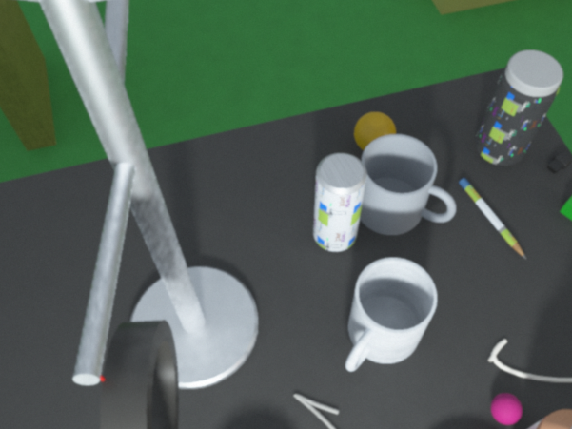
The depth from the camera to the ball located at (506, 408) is 60 cm.
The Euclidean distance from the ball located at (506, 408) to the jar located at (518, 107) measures 34 cm.
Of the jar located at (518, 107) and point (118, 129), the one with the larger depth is the jar located at (518, 107).
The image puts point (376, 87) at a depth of 198 cm.
